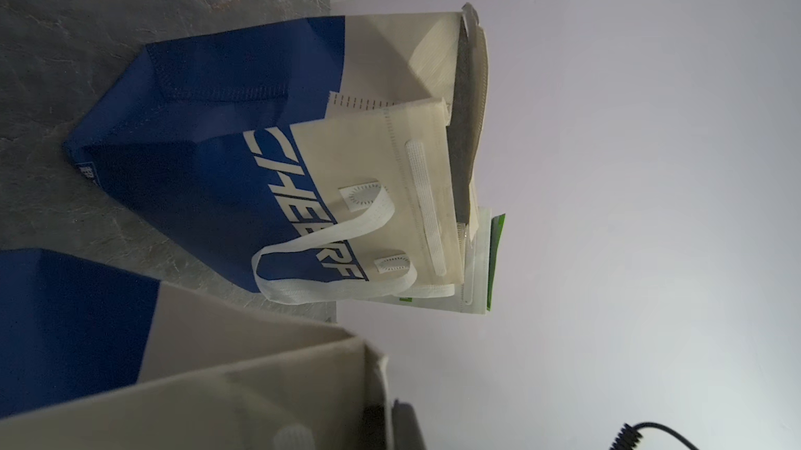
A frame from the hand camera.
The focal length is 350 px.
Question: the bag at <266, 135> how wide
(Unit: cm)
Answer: Around 26.8 centimeters.

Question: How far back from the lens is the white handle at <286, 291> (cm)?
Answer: Around 31.2 centimeters.

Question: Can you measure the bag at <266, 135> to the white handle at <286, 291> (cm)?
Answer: Around 15.7 centimeters.

